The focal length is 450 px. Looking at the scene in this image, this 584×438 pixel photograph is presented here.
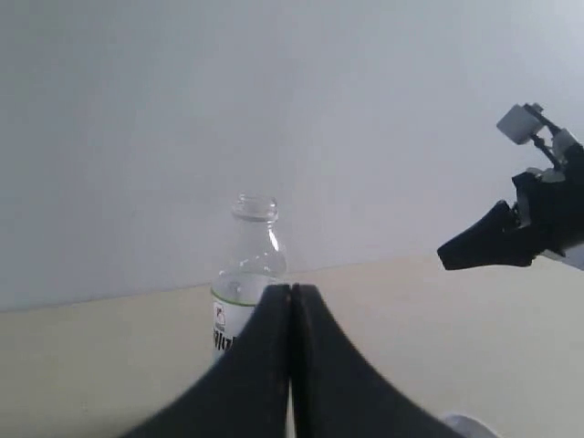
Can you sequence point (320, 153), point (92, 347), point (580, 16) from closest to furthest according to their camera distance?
1. point (92, 347)
2. point (320, 153)
3. point (580, 16)

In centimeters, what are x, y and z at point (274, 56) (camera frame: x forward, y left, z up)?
(65.3, 2.3, 20.7)

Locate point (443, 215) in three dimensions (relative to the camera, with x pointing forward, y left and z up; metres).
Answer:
(0.923, -0.313, -0.035)

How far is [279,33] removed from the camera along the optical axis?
645mm

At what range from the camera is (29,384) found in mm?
466

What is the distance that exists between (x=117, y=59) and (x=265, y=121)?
219mm

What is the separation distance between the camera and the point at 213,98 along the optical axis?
0.632 metres

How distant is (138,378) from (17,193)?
0.274 metres

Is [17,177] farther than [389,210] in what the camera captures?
No

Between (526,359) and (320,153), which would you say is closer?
(526,359)

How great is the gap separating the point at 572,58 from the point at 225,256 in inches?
32.59

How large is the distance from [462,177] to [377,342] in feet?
1.488

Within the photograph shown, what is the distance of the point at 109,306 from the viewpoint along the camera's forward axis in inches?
25.01

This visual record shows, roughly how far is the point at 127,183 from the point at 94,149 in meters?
0.062

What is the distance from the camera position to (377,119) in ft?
2.528

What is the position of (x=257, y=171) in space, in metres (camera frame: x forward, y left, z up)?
(0.699, 0.051, 0.043)

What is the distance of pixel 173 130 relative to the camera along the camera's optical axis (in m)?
0.622

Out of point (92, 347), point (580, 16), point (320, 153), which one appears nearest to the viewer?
point (92, 347)

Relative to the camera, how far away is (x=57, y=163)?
572 millimetres

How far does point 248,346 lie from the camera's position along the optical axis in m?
0.082

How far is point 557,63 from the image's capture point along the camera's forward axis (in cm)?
93.2

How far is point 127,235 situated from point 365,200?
411 millimetres

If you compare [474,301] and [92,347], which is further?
[474,301]
